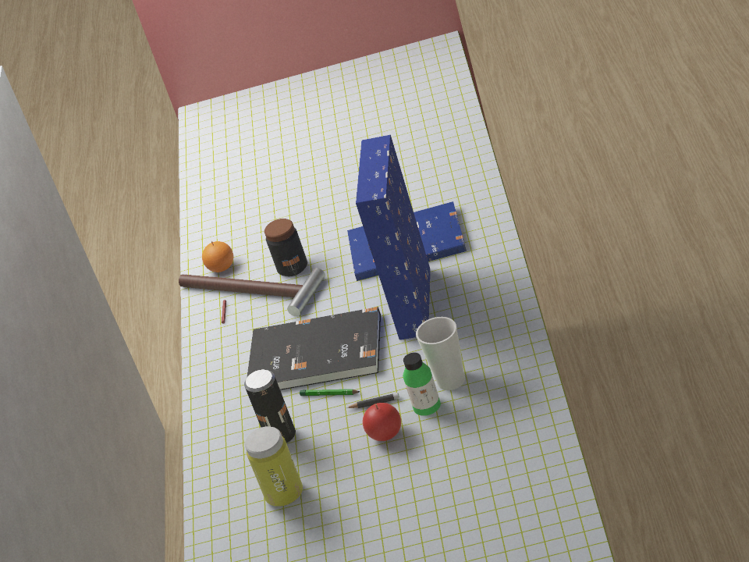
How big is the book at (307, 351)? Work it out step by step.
Real size ≈ 24.0 cm
Opposite edges: (249, 362), (379, 339)
Size in pixels = √((379 - 249)² + (362 - 339)²) = 132 px
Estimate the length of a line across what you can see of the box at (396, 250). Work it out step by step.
Real size ≈ 33.9 cm
Opposite edges: (364, 140), (419, 325)
Size in pixels = √((419 - 364)² + (325 - 140)²) = 193 px
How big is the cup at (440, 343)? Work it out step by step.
Real size ≈ 12.5 cm
Opposite edges: (430, 318), (459, 386)
Size in pixels = √((459 - 430)² + (386 - 318)²) = 74 px
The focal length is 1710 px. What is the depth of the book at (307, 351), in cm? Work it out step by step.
Depth = focal length × real size / size in pixels = 1710 × 24.0 / 132 = 310.9 cm
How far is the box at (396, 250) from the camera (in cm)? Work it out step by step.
Depth = focal length × real size / size in pixels = 1710 × 33.9 / 193 = 300.4 cm
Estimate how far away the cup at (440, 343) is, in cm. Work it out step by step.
Depth = focal length × real size / size in pixels = 1710 × 12.5 / 74 = 288.9 cm
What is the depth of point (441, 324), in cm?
287.0
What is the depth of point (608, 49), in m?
5.38
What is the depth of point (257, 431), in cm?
273.7
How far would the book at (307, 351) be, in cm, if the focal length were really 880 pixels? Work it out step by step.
Depth = focal length × real size / size in pixels = 880 × 24.0 / 132 = 160.0 cm
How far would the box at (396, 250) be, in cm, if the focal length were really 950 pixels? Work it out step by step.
Depth = focal length × real size / size in pixels = 950 × 33.9 / 193 = 166.9 cm
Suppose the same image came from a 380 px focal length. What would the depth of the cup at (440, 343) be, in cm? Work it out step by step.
Depth = focal length × real size / size in pixels = 380 × 12.5 / 74 = 64.2 cm
